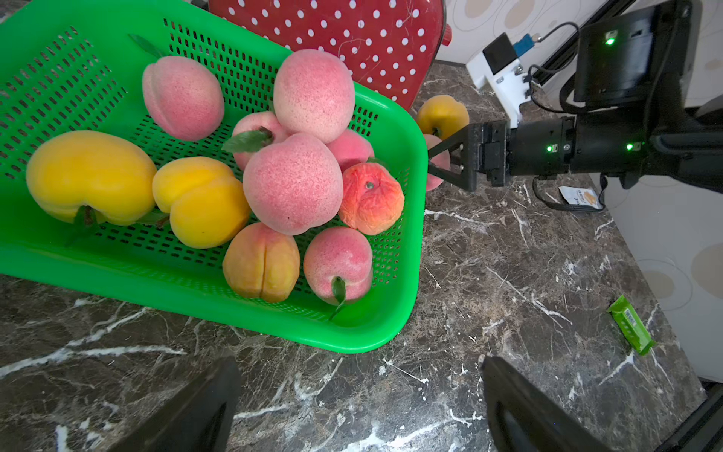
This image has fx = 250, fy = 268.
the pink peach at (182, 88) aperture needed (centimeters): 7.5
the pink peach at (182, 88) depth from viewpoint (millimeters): 251
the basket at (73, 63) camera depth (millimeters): 237
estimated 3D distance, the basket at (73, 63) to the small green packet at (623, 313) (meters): 0.805
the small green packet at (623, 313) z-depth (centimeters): 43.7
